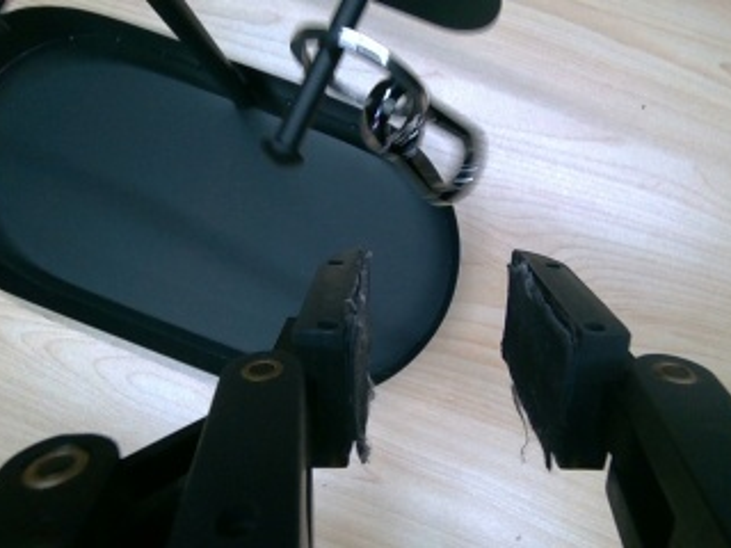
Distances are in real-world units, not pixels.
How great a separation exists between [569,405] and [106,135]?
0.301m

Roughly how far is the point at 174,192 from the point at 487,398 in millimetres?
212

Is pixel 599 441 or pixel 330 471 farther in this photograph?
pixel 330 471

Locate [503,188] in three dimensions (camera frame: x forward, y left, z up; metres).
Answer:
(0.277, -0.079, 0.049)

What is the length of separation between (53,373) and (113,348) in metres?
0.037

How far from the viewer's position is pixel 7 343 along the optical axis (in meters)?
0.295

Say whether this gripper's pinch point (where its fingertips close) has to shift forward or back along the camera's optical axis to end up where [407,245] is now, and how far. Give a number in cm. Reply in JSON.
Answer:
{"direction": "forward", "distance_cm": 16.7}

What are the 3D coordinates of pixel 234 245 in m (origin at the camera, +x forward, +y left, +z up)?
(0.287, 0.074, 0.016)

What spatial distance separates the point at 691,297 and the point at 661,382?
0.248m

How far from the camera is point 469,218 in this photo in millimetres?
278

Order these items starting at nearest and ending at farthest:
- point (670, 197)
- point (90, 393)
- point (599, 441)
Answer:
point (599, 441) < point (670, 197) < point (90, 393)

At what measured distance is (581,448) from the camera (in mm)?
75

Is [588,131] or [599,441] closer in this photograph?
[599,441]

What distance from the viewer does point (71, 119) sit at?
295mm

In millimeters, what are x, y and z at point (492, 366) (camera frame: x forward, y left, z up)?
(274, -71, -52)

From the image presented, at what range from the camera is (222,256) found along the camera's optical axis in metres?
0.287

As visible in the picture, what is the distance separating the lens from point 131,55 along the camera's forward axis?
291 mm

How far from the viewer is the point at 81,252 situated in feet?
0.964

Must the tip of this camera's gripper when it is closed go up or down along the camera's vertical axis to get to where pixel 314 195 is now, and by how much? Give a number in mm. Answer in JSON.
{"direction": "up", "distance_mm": 51}

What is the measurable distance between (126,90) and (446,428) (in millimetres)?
265

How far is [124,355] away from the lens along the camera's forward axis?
0.951ft

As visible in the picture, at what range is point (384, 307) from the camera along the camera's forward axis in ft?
0.913

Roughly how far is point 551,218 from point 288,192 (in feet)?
0.490

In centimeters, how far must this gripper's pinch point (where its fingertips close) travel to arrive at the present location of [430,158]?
18.5

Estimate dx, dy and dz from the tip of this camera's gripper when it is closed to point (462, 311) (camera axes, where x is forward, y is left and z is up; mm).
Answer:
(165, -38, -15)

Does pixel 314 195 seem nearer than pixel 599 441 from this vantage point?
No

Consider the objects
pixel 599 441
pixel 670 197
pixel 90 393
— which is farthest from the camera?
pixel 90 393
